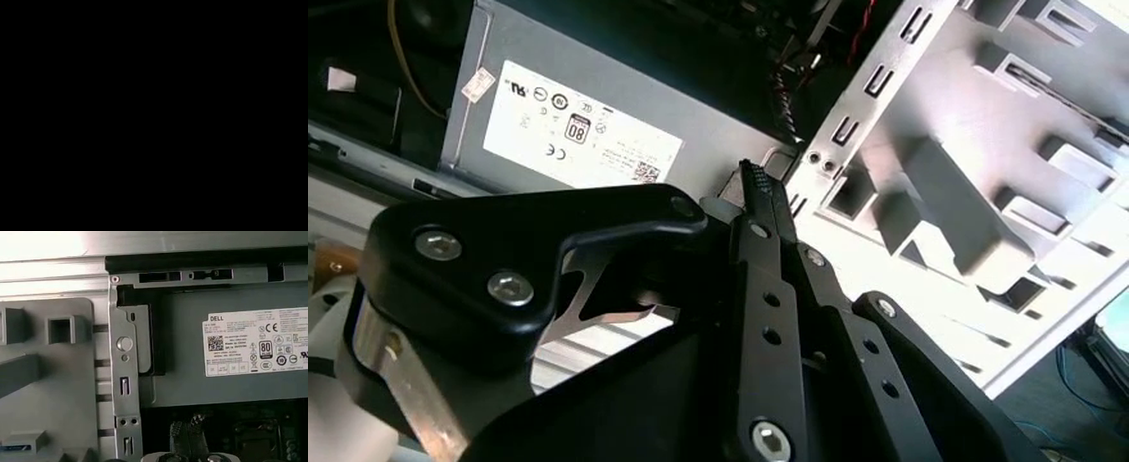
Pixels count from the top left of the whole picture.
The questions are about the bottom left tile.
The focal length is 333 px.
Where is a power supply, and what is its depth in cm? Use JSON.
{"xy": [251, 354], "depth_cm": 22.5}
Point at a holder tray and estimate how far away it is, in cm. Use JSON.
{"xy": [59, 395], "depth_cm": 37.2}
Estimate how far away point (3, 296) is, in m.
0.380
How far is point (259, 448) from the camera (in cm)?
35.8
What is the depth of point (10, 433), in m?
0.369
